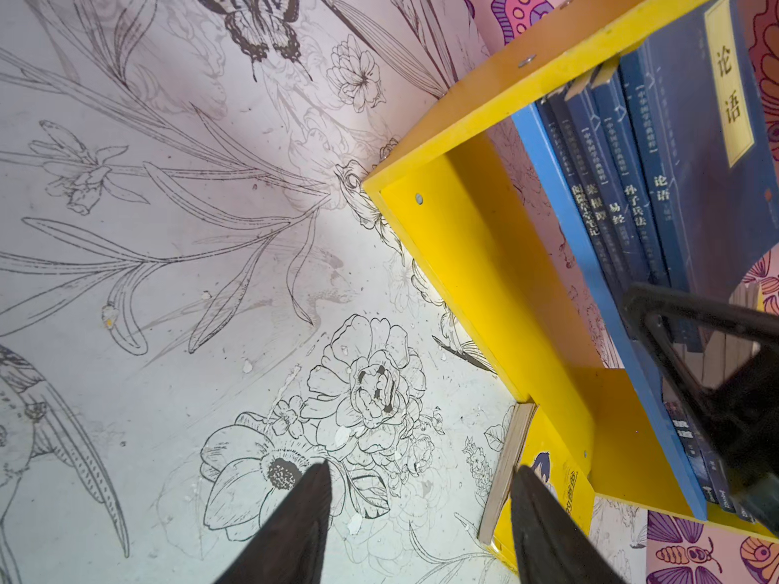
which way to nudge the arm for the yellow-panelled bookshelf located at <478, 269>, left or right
right
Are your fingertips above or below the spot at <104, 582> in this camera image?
above
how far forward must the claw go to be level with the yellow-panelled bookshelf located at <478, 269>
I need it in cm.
27 centimetres
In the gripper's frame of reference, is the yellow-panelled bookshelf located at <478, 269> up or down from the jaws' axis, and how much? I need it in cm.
down 5 centimetres
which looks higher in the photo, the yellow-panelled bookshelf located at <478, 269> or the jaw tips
the yellow-panelled bookshelf located at <478, 269>
